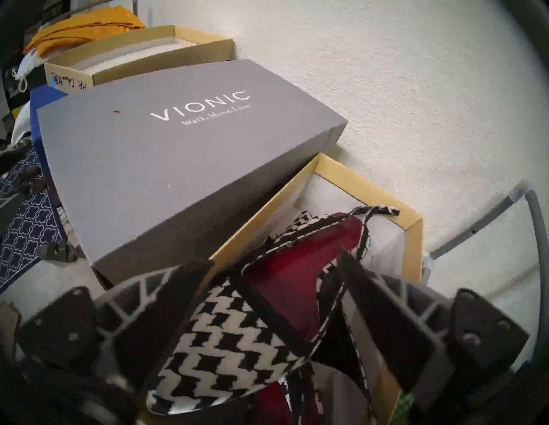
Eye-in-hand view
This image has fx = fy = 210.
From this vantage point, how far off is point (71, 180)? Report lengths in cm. 10.9
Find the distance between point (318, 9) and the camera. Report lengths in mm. 242
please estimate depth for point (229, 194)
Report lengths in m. 0.153
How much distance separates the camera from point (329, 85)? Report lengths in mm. 298
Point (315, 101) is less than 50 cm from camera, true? Yes
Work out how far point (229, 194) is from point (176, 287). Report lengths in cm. 8.2
